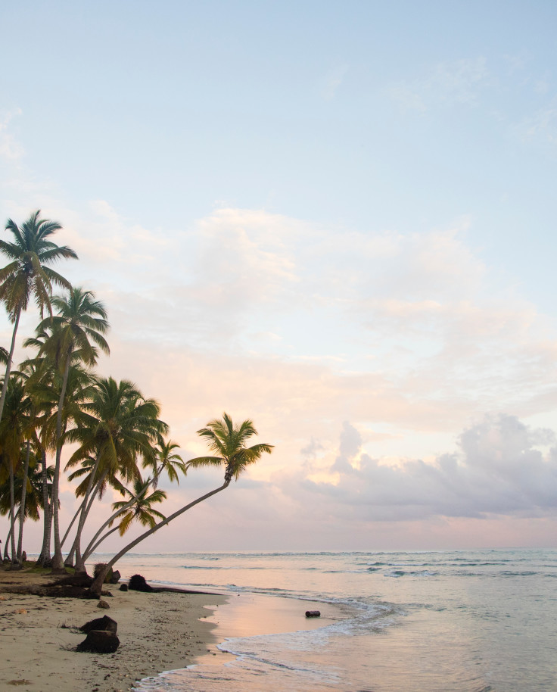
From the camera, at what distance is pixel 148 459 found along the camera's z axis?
25.9m

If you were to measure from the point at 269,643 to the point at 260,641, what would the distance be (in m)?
0.32

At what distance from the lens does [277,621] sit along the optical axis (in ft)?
63.4

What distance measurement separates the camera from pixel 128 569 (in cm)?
5619

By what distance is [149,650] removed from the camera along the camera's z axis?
10820mm

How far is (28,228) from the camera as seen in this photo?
2442 cm

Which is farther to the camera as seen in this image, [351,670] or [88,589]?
[88,589]

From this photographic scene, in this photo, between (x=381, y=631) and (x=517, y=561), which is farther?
(x=517, y=561)

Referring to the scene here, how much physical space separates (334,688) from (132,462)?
1866 cm

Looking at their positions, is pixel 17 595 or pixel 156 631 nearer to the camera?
pixel 156 631

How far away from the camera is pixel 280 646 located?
537 inches

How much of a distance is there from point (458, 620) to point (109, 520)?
53.1 ft

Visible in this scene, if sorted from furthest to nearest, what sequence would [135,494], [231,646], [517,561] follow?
[517,561], [135,494], [231,646]

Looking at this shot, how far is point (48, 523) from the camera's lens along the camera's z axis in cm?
2919

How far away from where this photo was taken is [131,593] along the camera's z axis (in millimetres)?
24344

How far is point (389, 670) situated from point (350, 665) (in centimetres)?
87

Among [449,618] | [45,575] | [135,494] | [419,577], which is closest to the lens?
[449,618]

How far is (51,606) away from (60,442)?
36.7 feet

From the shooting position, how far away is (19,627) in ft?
36.7

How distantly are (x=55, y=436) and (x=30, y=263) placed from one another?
917 centimetres

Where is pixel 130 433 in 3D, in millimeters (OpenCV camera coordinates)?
(-7349, 4342, 25172)

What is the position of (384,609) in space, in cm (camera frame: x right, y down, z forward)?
(509, 1263, 2427)

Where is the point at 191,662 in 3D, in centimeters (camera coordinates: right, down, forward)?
(-179, 646, 1036)
